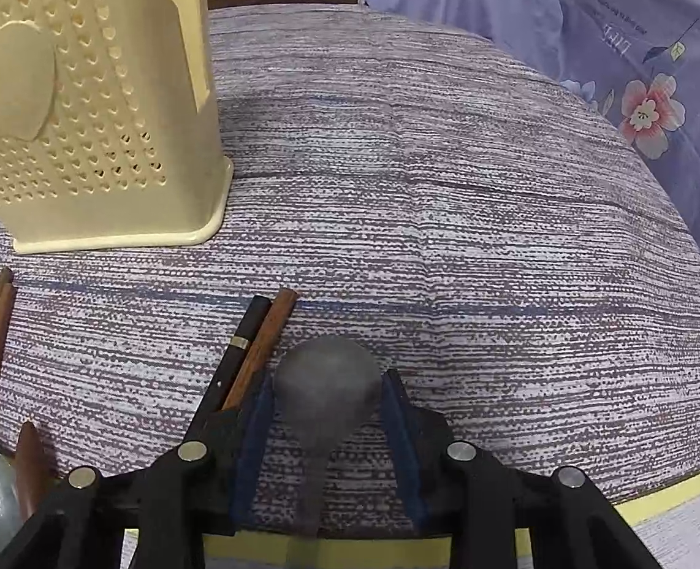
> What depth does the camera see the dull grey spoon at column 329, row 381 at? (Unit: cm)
11.6
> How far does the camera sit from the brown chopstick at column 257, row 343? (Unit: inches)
5.1
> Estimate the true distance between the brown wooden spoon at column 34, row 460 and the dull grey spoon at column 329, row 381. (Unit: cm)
11.5
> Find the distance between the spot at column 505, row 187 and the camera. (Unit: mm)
190
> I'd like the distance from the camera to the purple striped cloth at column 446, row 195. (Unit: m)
0.183
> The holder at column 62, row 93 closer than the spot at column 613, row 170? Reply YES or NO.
YES
